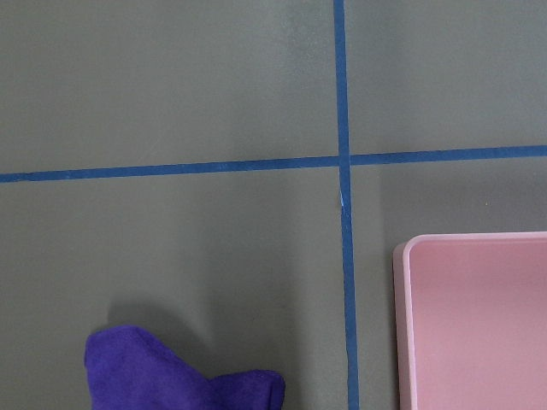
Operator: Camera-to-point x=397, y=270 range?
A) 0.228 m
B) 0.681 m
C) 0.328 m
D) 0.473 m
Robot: C
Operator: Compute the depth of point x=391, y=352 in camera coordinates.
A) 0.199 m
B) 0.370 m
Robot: B
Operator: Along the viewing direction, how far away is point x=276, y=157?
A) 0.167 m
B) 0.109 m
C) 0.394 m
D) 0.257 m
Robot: C
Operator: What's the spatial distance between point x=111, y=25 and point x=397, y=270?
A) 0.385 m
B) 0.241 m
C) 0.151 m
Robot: A
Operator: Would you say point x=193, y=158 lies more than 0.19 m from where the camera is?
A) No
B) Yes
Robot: B
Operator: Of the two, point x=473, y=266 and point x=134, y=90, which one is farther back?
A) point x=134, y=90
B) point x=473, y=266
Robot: A
